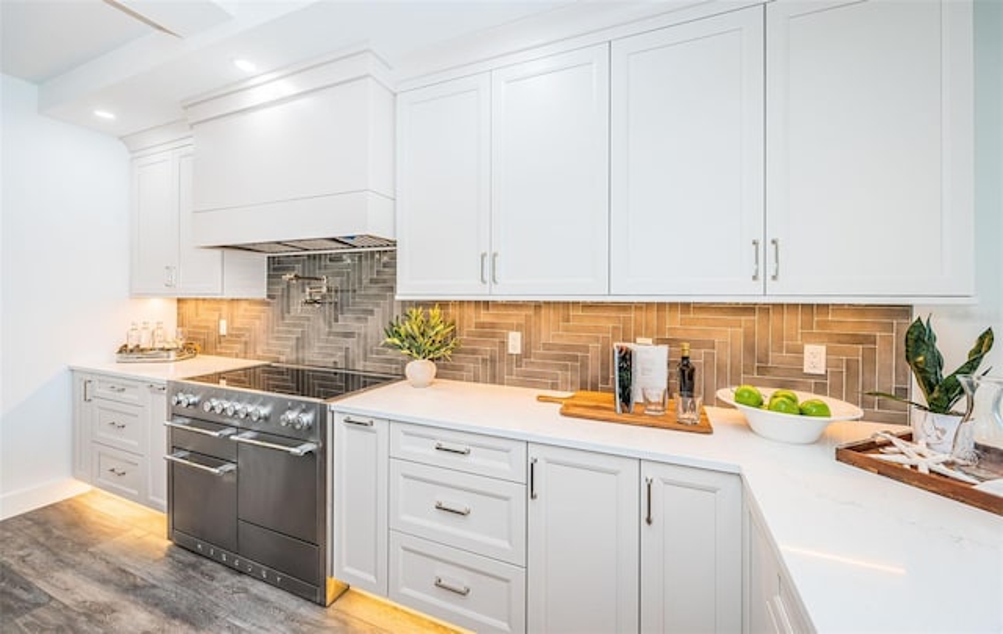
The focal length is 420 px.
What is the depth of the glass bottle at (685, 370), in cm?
160.1
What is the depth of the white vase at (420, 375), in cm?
215.8
